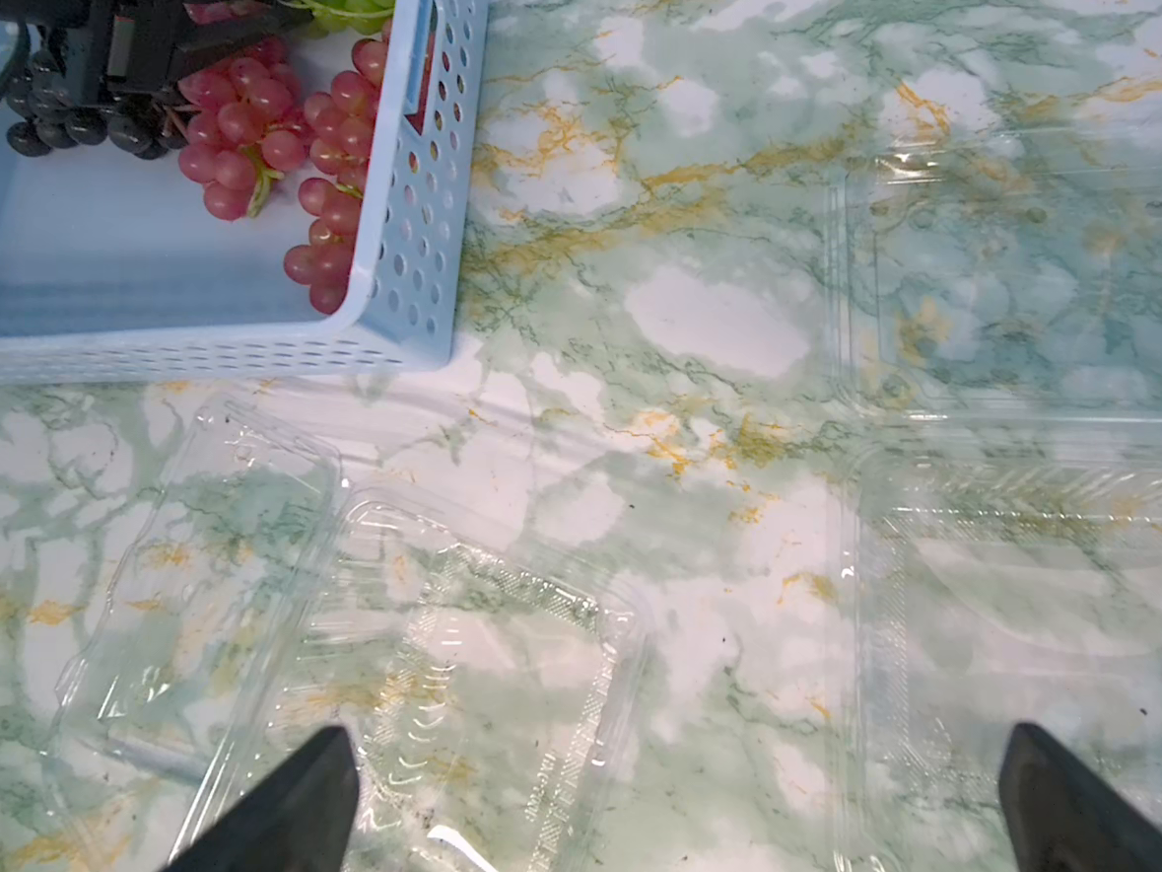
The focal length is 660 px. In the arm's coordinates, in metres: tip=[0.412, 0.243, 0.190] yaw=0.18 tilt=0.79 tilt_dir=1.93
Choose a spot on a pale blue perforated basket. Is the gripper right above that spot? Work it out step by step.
Pale blue perforated basket: at (87, 348)
Where the gripper would land: (739, 668)
Error right in the image ≈ -0.266 m
Error up in the image ≈ 0.114 m
Image right, in the arm's axes = (cos(yaw), sin(yaw)) = (cos(0.18), sin(0.18)) = (0.984, 0.179)
Image up, in the arm's axes = (-sin(yaw), cos(yaw)) = (-0.179, 0.984)
Move = error right × image right + error up × image up = -0.266 × (0.984, 0.179) + 0.114 × (-0.179, 0.984) = (-0.282, 0.065) m
New position = tip + move = (0.412, 0.243) + (-0.282, 0.065) = (0.130, 0.308) m
Length of the move = √((-0.282)² + 0.065²) = 0.289 m
Lined up (within 0.02 m)? 0.289 ≥ 0.02, so no
